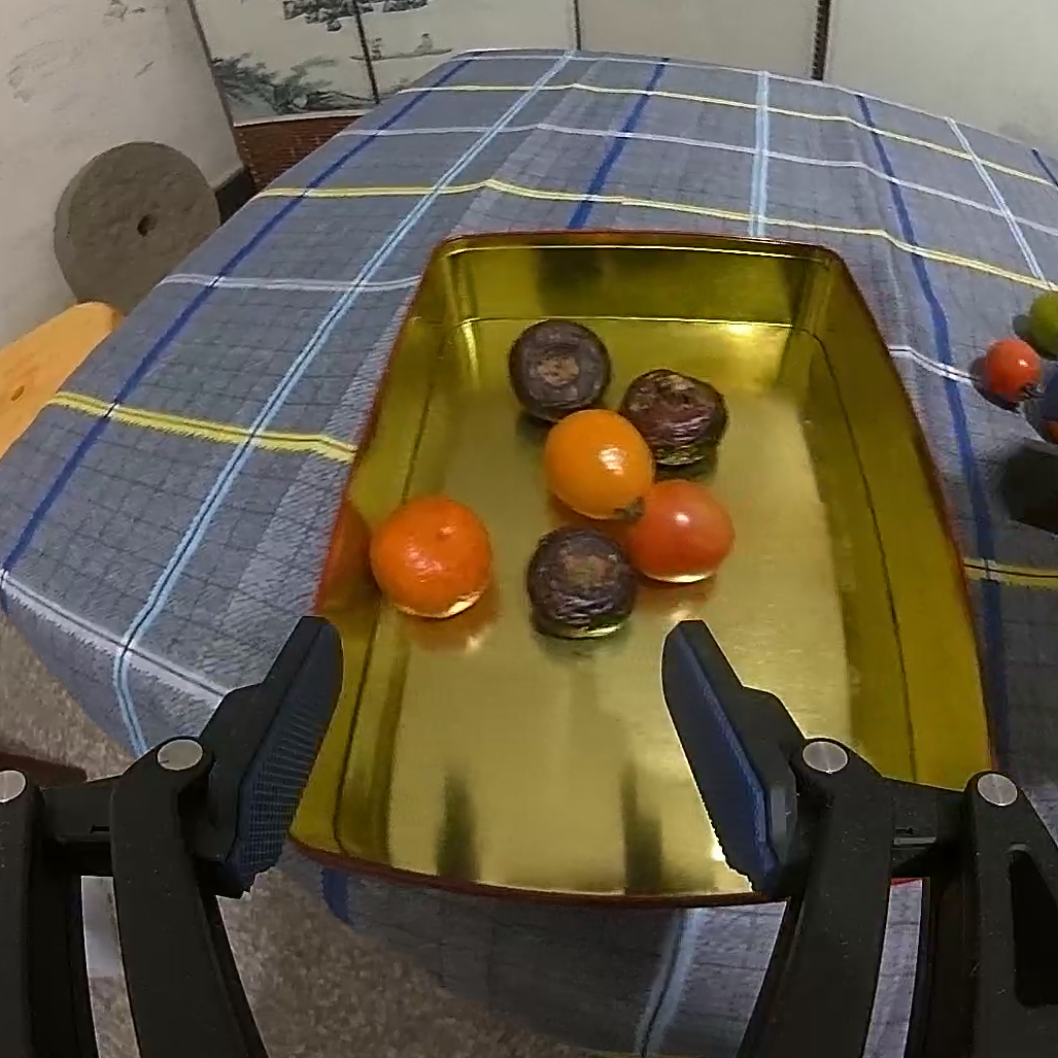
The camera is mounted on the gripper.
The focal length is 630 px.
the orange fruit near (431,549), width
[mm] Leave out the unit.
37
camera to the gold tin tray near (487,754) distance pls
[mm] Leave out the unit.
173
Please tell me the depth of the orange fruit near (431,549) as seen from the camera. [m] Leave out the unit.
0.183
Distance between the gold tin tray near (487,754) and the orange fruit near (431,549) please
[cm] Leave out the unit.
6.4
